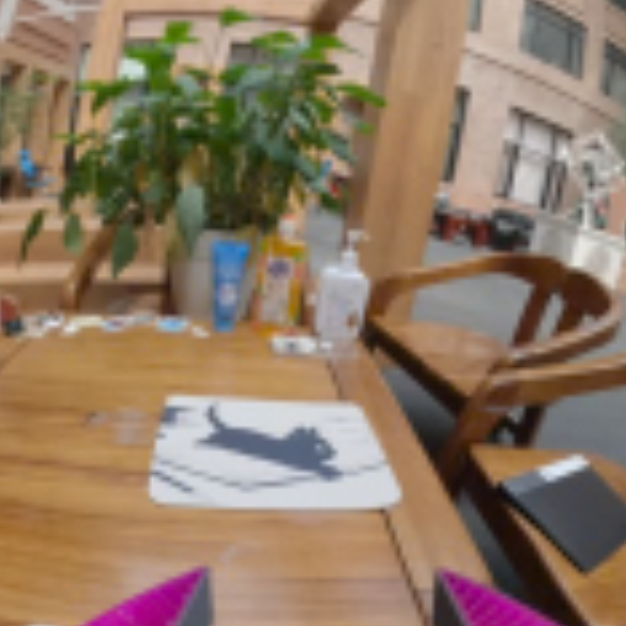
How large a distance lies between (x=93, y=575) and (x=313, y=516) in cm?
21.3

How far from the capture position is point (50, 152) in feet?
19.146

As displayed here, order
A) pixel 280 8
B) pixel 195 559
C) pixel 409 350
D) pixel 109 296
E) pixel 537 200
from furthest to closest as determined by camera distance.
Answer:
1. pixel 537 200
2. pixel 280 8
3. pixel 109 296
4. pixel 409 350
5. pixel 195 559

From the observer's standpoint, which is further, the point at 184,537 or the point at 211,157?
the point at 211,157

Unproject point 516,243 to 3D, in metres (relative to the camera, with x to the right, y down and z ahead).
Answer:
(2.755, -1.054, 5.992)

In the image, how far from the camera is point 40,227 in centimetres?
114.3

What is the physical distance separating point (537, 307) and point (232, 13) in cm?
135.0

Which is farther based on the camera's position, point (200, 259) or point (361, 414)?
point (200, 259)

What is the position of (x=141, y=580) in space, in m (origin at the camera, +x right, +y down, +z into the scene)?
(-0.139, 0.205, 0.309)

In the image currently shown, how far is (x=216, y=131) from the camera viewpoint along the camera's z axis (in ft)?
3.963

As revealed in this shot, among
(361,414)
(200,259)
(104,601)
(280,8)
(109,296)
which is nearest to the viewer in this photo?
(104,601)

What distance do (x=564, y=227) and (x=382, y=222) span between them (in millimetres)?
4353

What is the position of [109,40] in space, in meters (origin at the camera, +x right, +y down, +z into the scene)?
(-2.064, -2.973, 3.880)

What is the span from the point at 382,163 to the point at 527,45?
21.176 ft

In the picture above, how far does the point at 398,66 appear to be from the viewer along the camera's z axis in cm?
167.8

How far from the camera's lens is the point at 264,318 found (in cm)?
83.1

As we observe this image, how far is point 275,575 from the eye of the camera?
339mm

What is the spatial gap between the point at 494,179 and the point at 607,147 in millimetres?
1964

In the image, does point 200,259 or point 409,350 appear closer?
point 200,259

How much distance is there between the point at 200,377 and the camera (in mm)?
653

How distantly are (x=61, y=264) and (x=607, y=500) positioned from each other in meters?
2.352

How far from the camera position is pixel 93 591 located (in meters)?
0.287

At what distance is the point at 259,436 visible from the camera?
0.531m
